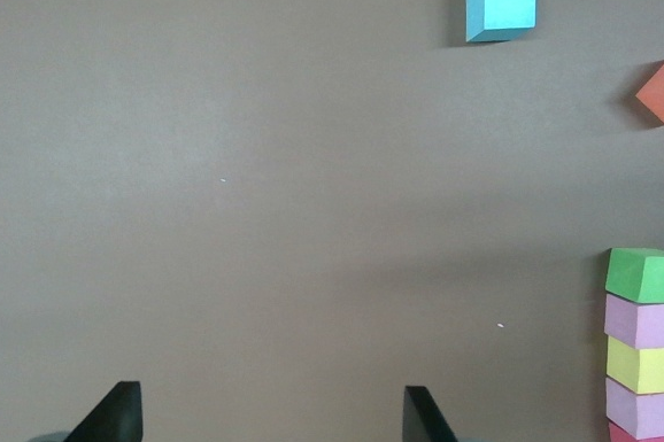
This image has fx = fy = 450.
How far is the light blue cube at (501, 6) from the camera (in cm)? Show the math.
Real size ≈ 7.7 cm
Edges: (466, 6), (535, 6)
Size in pixels = 535 - 466 = 69 px
Distance = focal length · real size / size in pixels = 450 · 7.7 / 69 = 50.2 cm
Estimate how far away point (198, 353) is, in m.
0.633
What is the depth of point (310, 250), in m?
0.610
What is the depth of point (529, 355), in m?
0.634
